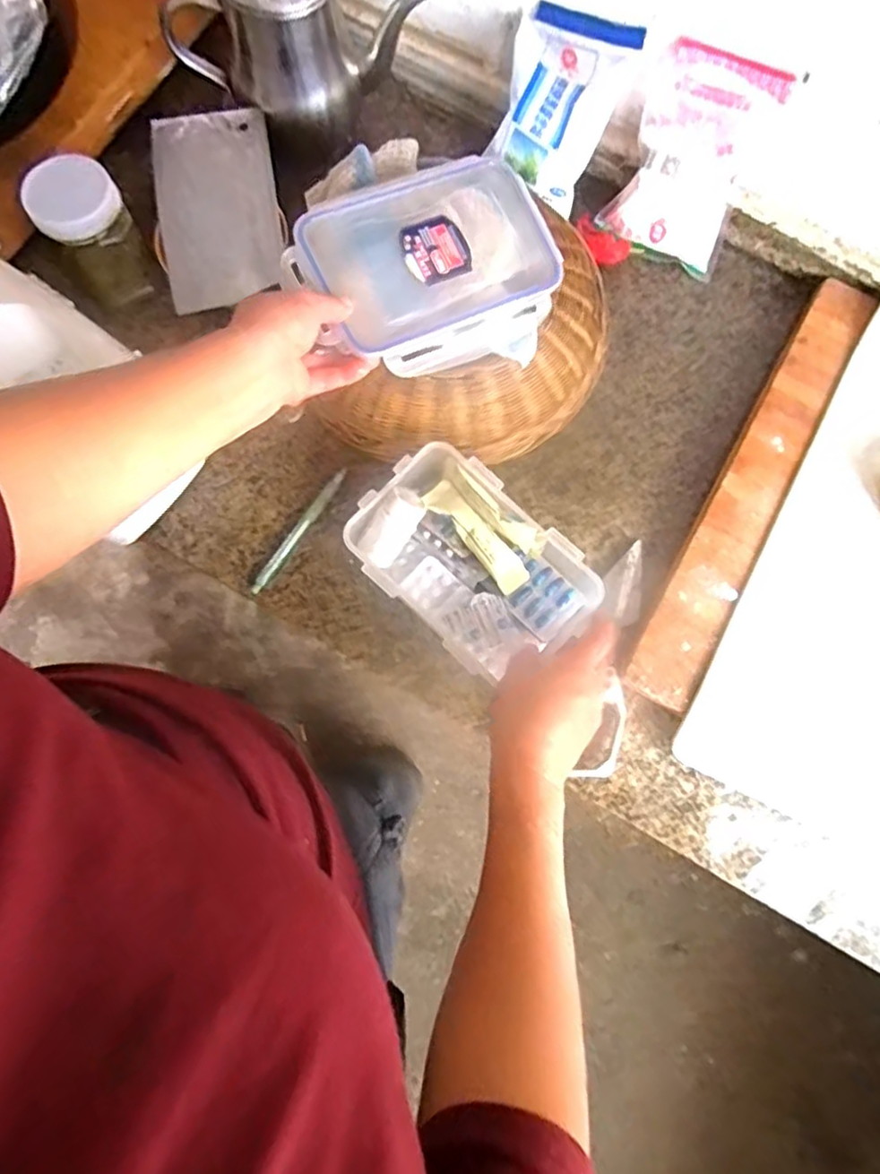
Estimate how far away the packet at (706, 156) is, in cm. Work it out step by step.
Edges: (737, 52), (642, 250)
Real size across the line of sight: about 19.8 cm
Size in the image = sqrt((737 - 642)^2 + (250 - 52)^2) = 220 px
Focal length: about 640 px
Depth = focal length * real size / size in the image = 640 * 19.8 / 220 = 57.6 cm
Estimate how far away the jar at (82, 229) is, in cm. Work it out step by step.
Edges: (44, 159), (139, 300)
Real size across the line of sight: about 14.8 cm
Size in the image = sqrt((139 - 44)^2 + (300 - 159)^2) = 170 px
Depth = focal length * real size / size in the image = 640 * 14.8 / 170 = 55.7 cm
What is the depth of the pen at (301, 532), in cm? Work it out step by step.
Edges: (346, 469), (251, 595)
Real size across the line of sight: about 13.9 cm
Size in the image = sqrt((346 - 251)^2 + (595 - 469)^2) = 158 px
Depth = focal length * real size / size in the image = 640 * 13.9 / 158 = 56.3 cm
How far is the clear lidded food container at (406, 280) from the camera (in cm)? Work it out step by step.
Edges: (281, 266), (563, 266)
Real size across the line of sight: about 22.4 cm
Size in the image = 563 - 281 = 282 px
Depth = focal length * real size / size in the image = 640 * 22.4 / 282 = 50.8 cm
